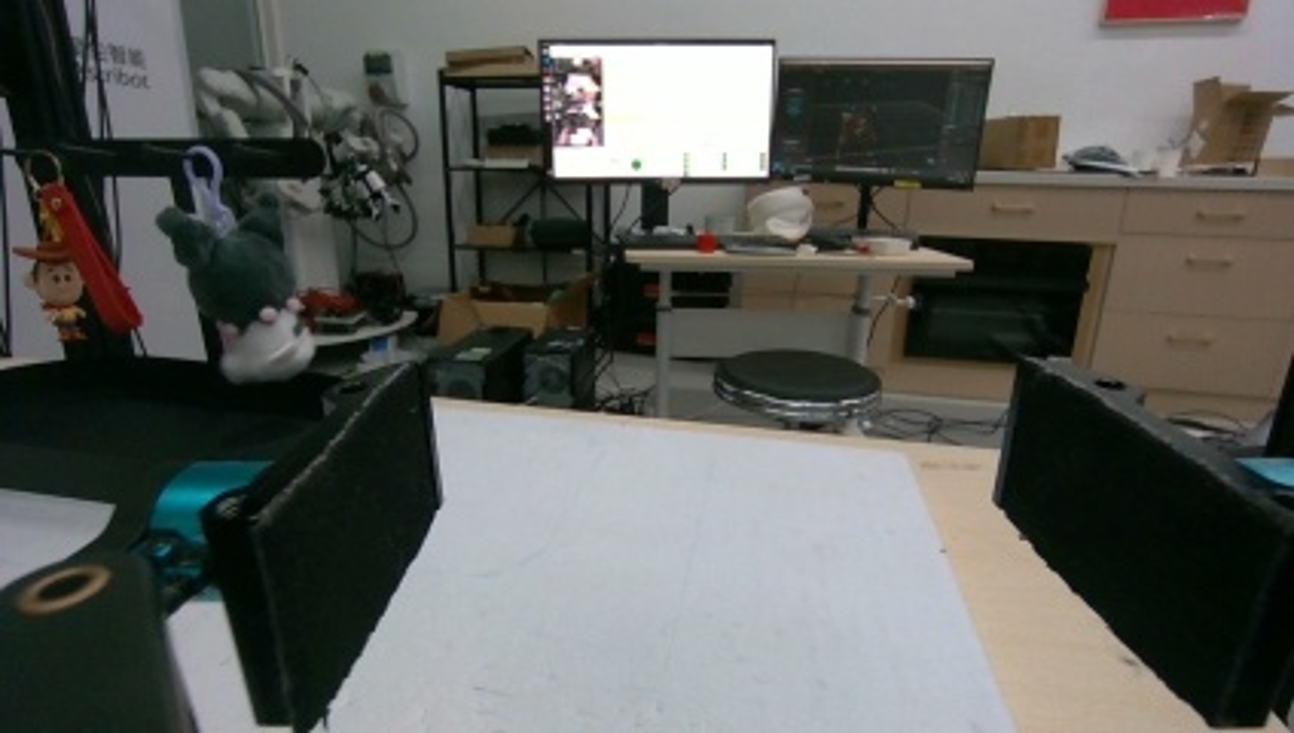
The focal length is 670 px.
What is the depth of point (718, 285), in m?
2.675
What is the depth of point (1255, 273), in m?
2.223
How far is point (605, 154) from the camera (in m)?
1.769
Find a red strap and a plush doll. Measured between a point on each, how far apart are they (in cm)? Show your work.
Red strap: at (111, 294), depth ≈ 47.2 cm
Plush doll: at (236, 264), depth ≈ 43.4 cm
Offset across the image ≈ 11.5 cm
Depth offset = 47.2 - 43.4 = 3.8 cm
Distance = sqrt(offset across the image^2 + depth offset^2) = sqrt(11.5^2 + 3.8^2) = 12.1 cm
